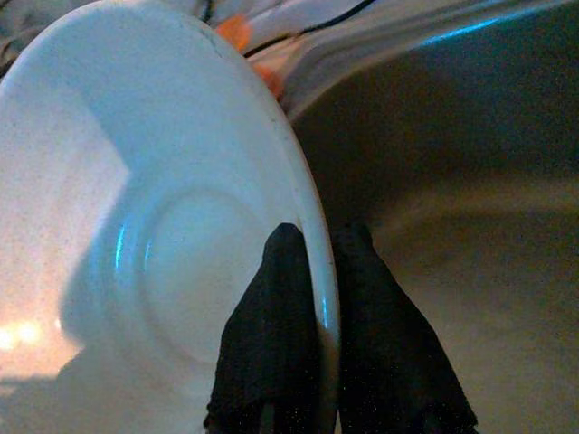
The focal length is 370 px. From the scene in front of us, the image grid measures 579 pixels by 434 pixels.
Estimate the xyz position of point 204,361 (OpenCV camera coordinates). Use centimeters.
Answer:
(-3.0, 5.4, 13.1)

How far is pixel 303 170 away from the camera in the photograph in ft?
0.235

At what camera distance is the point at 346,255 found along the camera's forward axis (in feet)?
0.246

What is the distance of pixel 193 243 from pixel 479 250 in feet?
0.933

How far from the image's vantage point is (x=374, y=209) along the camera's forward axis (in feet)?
1.191

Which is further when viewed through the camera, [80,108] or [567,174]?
[567,174]

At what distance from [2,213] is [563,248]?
376 millimetres

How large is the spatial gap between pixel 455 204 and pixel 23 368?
345mm

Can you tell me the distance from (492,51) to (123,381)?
11.95 inches

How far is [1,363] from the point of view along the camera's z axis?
143 mm

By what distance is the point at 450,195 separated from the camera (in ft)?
1.149

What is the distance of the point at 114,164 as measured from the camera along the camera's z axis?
145 mm

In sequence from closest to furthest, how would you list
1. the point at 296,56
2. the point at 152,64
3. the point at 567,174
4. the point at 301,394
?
1. the point at 301,394
2. the point at 152,64
3. the point at 567,174
4. the point at 296,56

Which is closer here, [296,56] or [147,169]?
[147,169]

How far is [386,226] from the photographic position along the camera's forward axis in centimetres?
36.8

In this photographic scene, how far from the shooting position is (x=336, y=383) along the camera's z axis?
0.064m

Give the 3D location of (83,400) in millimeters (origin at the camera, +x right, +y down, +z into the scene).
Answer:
(-78, 72, 138)

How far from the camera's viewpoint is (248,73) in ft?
0.253

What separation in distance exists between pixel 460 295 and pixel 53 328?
298 mm

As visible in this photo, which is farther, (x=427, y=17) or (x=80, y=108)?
(x=427, y=17)

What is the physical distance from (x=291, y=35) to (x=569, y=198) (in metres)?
0.314

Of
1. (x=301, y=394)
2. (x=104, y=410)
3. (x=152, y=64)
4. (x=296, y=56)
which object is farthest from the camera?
(x=296, y=56)

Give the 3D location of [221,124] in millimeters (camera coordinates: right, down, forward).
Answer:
(-20, -27, 111)
